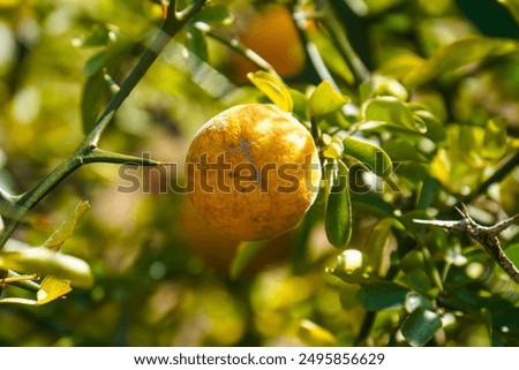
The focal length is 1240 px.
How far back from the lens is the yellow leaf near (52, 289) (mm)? roughly 368 mm
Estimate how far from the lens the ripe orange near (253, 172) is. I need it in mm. roughly 385 mm
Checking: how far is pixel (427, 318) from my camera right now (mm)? roughly 407 mm
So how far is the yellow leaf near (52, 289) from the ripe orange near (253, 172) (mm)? roughly 71 mm
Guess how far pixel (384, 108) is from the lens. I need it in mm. roughly 419 mm
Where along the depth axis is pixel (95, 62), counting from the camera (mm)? roughly 449 mm
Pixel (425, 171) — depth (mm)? roughly 450 mm
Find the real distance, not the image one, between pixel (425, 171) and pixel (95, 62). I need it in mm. roughly 126 mm
